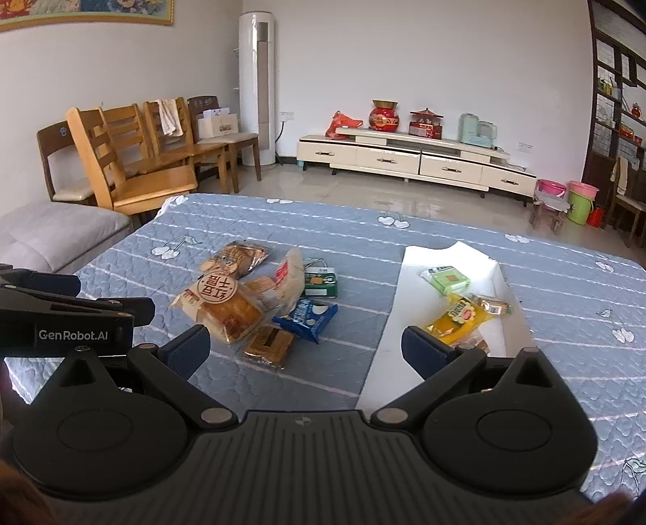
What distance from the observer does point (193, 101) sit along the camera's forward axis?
195.7cm

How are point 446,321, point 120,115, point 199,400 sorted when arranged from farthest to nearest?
point 120,115 → point 446,321 → point 199,400

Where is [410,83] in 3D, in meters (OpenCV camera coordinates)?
(0.864, -1.463, 2.154)

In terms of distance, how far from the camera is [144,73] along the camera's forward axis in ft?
5.14

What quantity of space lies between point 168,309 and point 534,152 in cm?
288.9

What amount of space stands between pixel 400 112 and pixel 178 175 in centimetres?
198.3

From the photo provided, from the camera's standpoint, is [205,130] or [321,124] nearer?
[205,130]

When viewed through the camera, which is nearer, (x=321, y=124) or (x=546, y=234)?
(x=546, y=234)

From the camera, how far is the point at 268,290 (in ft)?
1.24

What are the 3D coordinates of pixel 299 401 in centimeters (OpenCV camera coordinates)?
(-0.8, 13.5, 25.8)

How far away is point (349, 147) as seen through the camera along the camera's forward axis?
2415 millimetres

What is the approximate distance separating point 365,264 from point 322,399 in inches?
9.71

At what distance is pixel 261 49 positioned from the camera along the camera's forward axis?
2.21 m

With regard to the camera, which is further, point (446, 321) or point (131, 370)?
point (446, 321)

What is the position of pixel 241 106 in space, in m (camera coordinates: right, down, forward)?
(-0.615, -1.371, 2.484)

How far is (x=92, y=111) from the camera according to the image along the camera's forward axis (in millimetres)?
920

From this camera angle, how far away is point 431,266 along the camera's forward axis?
444mm

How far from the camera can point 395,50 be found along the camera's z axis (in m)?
2.05

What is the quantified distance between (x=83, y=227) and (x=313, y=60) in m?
2.45

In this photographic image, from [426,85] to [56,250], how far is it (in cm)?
267.0

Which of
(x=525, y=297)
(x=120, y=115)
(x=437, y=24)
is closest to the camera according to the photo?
(x=525, y=297)

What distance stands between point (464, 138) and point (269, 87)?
5.852ft

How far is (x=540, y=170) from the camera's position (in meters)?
2.03
